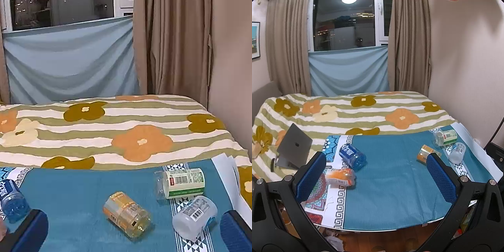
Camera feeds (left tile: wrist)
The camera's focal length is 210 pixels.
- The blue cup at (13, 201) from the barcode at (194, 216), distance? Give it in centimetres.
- 36.5 cm.
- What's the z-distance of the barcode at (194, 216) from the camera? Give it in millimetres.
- 342 mm.
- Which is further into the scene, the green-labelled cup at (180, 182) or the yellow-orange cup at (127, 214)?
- The green-labelled cup.
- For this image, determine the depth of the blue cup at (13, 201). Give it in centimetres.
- 38.0 cm.
